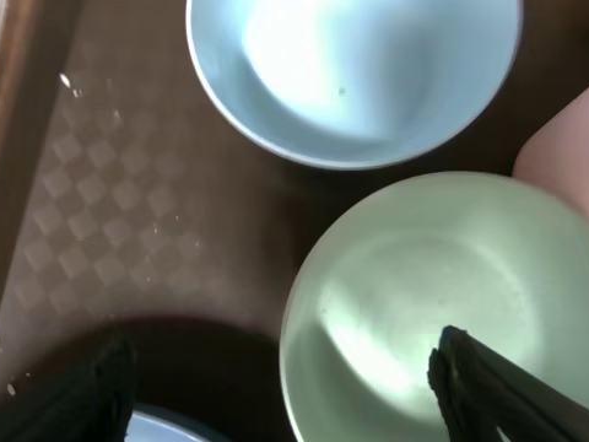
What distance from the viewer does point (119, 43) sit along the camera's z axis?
0.195 meters

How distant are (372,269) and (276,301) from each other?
44 mm

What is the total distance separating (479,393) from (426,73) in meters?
0.143

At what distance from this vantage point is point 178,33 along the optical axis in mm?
195

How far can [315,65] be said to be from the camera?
0.187m

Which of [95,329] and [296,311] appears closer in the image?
[296,311]

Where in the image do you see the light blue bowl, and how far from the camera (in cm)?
(355, 74), 18.6 cm

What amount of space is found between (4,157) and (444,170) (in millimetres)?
210

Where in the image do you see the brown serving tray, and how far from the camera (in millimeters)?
[122,221], 183 millimeters

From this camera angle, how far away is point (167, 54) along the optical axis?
0.636ft

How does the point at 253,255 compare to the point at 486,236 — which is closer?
the point at 486,236

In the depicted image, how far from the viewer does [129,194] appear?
0.185 metres

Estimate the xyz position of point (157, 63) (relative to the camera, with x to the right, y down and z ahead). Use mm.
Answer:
(-68, -78, 193)

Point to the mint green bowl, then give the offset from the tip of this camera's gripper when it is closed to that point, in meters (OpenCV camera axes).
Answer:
(465, 283), offset (0.077, -0.008, 0.077)

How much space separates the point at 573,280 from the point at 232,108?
0.445 ft

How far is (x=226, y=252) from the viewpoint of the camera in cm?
18.1

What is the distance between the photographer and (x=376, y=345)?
6.74 inches

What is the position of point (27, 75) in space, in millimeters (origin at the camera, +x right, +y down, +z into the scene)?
(-132, -72, 190)

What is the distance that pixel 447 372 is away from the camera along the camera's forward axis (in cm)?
9.1
